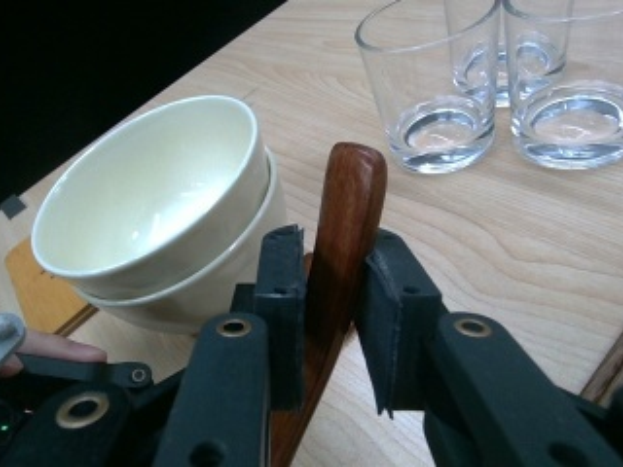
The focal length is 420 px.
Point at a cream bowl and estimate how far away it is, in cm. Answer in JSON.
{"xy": [152, 203], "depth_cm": 25.4}
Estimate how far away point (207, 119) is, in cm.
23.5
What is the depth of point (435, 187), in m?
0.251
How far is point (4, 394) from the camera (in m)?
0.142
